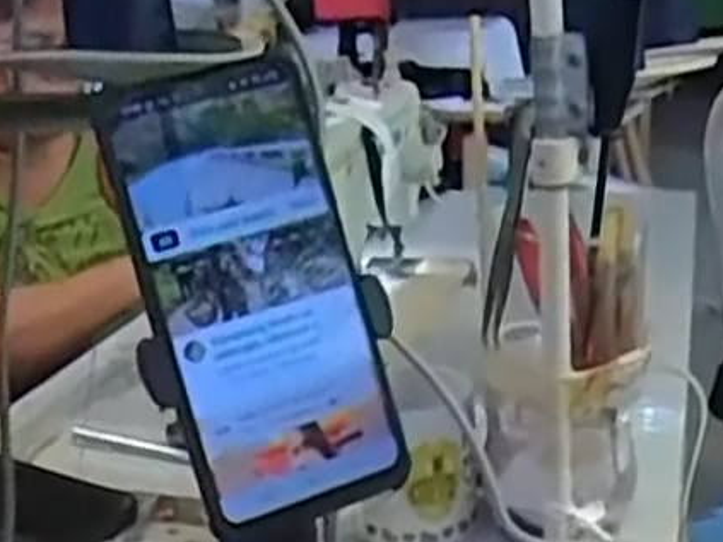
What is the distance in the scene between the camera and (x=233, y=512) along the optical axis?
1.367 feet

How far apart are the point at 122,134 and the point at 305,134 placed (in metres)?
0.067

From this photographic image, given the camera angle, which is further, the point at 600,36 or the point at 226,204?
the point at 600,36

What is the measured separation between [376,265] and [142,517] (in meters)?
0.612

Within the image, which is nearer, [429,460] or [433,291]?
[429,460]

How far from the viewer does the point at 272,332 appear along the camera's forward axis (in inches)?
16.76

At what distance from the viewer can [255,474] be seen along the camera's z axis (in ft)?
1.377

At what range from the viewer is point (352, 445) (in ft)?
1.417

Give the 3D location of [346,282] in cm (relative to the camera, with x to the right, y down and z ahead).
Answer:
(-0.6, 0.4, 43.5)

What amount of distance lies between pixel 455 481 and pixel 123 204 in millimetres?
367

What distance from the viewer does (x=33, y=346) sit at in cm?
112.5

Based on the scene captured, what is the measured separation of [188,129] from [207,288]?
5.8 cm

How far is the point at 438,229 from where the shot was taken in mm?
1361

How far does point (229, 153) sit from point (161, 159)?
0.082 feet

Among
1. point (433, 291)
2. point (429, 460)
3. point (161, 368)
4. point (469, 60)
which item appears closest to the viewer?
point (161, 368)

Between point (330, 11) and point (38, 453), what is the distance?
162.2 centimetres

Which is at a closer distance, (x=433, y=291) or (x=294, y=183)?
(x=294, y=183)

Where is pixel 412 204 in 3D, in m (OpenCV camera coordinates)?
(0.058, -0.076, 1.313)

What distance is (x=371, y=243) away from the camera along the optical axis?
51.34 inches

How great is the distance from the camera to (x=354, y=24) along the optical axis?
235.2 centimetres

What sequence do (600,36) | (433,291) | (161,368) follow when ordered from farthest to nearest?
(433,291), (600,36), (161,368)

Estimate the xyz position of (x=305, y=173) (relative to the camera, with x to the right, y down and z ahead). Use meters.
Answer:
(-0.021, -0.036, 0.431)

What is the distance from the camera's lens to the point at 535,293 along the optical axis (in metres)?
0.678
